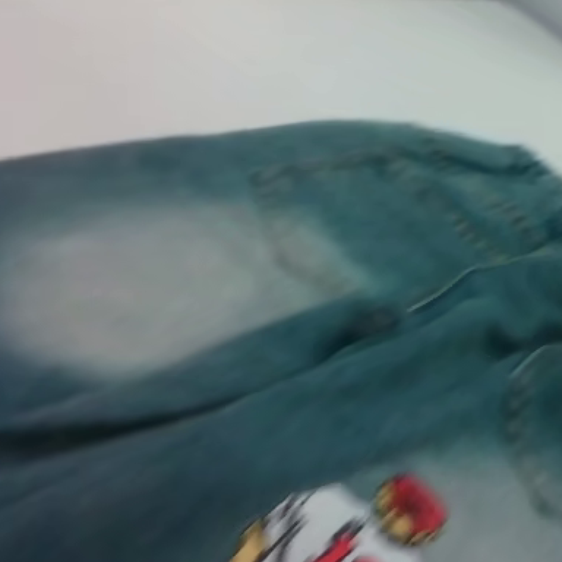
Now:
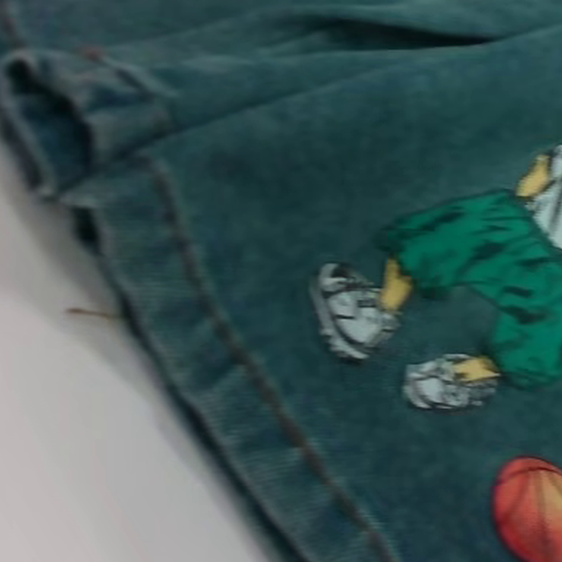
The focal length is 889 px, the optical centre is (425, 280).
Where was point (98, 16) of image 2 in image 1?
out of view
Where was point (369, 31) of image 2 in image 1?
[43, 436]
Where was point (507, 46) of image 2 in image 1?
[192, 429]
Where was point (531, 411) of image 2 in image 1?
out of view
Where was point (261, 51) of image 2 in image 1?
out of view
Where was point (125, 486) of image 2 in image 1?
out of view
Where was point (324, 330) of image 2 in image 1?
out of view
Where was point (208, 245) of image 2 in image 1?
out of view
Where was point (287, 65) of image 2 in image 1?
out of view
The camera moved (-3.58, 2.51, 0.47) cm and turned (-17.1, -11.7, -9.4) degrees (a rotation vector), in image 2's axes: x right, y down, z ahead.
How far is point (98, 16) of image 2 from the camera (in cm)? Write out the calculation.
Same point in image 1: out of view, so can't triangulate
Depth ≈ 22.9 cm
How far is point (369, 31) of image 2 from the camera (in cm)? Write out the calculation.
Same point in image 1: (43, 436)
Lens distortion: small
Corrected for the turn = (43, 436) rotated by (17.1, 11.7, 9.4) degrees = (246, 121)
Disparity in x = 246 - 369 = -123 px
Pixels from centre = 246 - 425 = -179 px
Depth = (focal length * move right - pixels from centre * move ahead) / disparity = (889 * (-3.58) - (-179) * 0.47) / (-123) = (-3182.62 - (-84.13)) / (-123) = -3098.49 / (-123) = 25.2 cm
